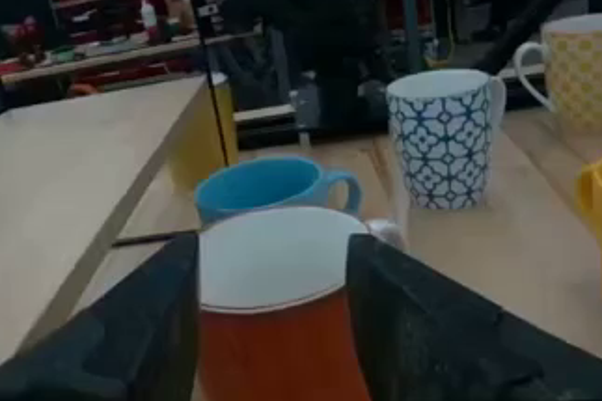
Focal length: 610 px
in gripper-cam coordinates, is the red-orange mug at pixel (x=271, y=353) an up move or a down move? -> down
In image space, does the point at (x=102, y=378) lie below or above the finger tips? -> below
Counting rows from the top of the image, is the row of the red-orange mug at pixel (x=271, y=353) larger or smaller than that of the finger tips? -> larger
